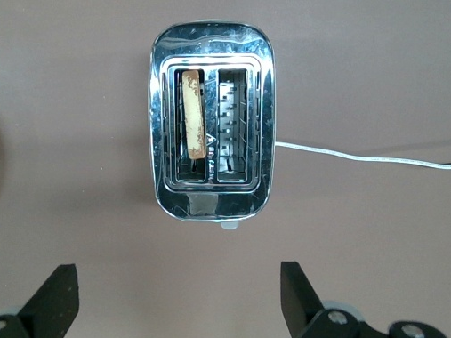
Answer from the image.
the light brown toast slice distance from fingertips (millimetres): 271
